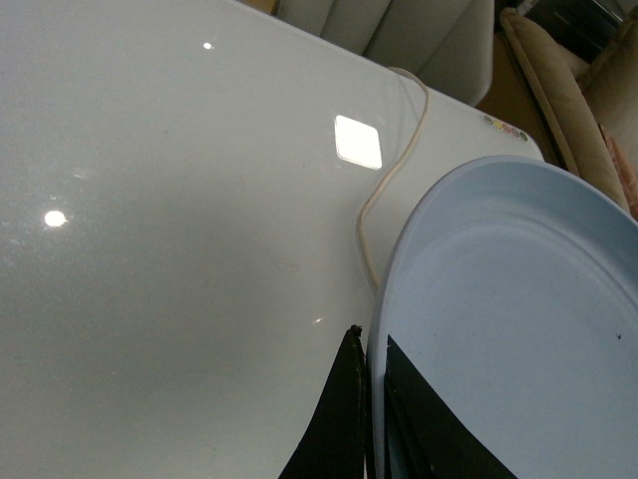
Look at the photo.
Determine the distance from the spot at pixel (306, 160) to the plate near (517, 318).
A. 687 millimetres
B. 112 millimetres
C. 205 millimetres
D. 375 millimetres
Answer: D
Check which of the plate near (517, 318) and the spot at pixel (164, 292) is farther from the camera.
A. the plate near (517, 318)
B. the spot at pixel (164, 292)
Answer: B
How far is the spot at pixel (489, 294) from where the picture was taken?
A. 314 millimetres
B. 145 millimetres
C. 99 millimetres
D. 214 millimetres
Answer: B
What is the true 3D distance from the spot at pixel (551, 240) to the spot at pixel (344, 27)?
A. 409 millimetres
B. 680 millimetres
C. 1131 millimetres
D. 246 millimetres
Answer: B
What distance separates the spot at pixel (42, 451) from the camera?
A. 256 millimetres
B. 1159 millimetres
C. 120 millimetres
D. 545 millimetres
Answer: A
